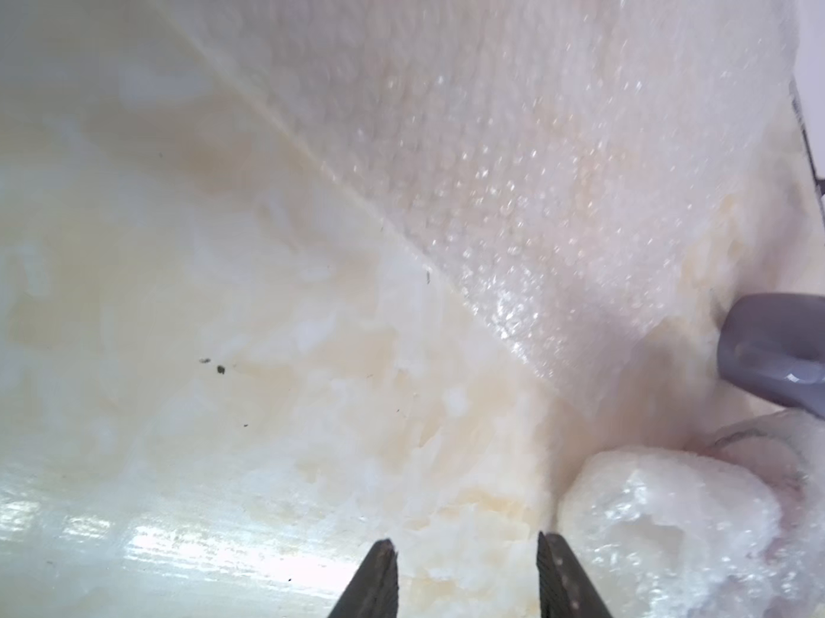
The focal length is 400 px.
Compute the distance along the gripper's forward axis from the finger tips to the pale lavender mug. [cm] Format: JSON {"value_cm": 17.9}
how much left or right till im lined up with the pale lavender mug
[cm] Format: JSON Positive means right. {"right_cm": 23.8}
